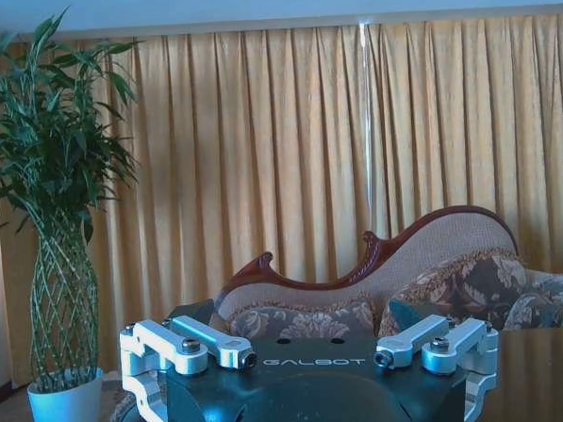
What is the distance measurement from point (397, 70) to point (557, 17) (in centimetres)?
119.1

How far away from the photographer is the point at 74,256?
6.088 feet

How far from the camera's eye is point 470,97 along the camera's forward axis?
259.5 centimetres

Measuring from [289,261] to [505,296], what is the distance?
129.5 cm

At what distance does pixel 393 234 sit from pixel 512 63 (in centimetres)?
146.7

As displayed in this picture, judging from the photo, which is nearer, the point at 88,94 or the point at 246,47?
the point at 88,94

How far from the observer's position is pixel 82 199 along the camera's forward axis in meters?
1.844

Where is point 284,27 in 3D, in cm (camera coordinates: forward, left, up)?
(254.3, -1.9, 124.5)

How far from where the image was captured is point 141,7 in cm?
205.9

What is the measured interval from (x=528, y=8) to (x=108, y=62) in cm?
280.8

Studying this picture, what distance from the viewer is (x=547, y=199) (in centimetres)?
256.7

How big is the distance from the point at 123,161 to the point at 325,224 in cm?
132.8

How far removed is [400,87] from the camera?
258.7 cm

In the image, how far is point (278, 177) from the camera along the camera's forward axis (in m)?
2.543

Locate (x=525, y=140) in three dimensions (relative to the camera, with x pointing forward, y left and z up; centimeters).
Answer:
(259.9, -171.9, 49.4)

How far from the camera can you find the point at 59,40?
7.903 ft

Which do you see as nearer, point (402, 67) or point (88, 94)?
point (88, 94)

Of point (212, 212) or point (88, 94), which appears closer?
point (88, 94)

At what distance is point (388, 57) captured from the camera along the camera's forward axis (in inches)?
101.79

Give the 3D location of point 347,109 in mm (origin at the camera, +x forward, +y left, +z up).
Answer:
(2544, -450, 690)

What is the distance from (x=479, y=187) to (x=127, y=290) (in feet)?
8.308
